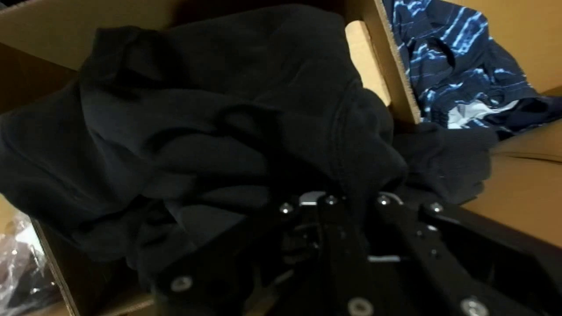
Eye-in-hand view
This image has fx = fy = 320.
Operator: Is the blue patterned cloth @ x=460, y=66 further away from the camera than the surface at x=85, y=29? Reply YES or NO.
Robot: YES
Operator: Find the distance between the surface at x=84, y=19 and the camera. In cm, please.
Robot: 34.8 centimetres or so.
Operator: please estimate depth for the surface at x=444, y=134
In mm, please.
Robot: Around 314 millimetres.
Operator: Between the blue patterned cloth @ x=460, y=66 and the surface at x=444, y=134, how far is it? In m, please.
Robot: Approximately 0.383 metres.
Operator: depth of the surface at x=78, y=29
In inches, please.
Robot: The depth is 14.1 inches.
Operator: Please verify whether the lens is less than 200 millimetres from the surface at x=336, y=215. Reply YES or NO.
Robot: YES
